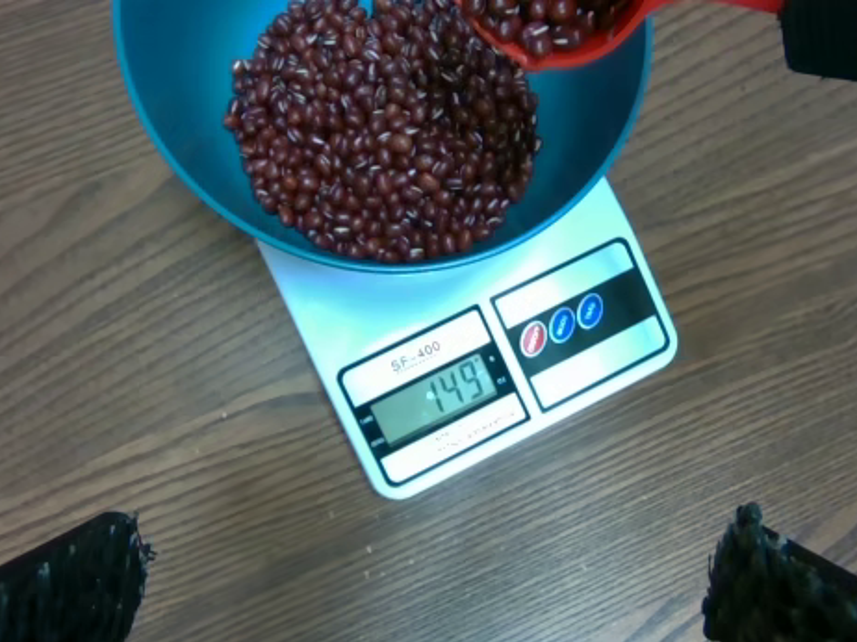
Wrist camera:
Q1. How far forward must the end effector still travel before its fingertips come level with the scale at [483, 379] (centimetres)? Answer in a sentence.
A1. Looking down the gripper's axis, the fingertips are behind the scale at [483, 379] by 16 centimetres.

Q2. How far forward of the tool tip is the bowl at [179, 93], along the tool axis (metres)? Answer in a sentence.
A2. The forward offset of the bowl at [179, 93] from the gripper's fingertips along the gripper's axis is 0.15 metres.

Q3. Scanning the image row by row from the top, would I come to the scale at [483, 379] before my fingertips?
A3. Yes.

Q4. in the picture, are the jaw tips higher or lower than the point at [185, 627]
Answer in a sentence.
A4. The jaw tips are higher in the picture.

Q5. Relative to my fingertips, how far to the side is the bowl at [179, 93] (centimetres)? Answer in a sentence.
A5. The side offset from the fingertips to the bowl at [179, 93] works out to 9 centimetres left.

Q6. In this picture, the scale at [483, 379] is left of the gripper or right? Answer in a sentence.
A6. Aligning the TCP with the scale at [483, 379] requires a shift to the right.

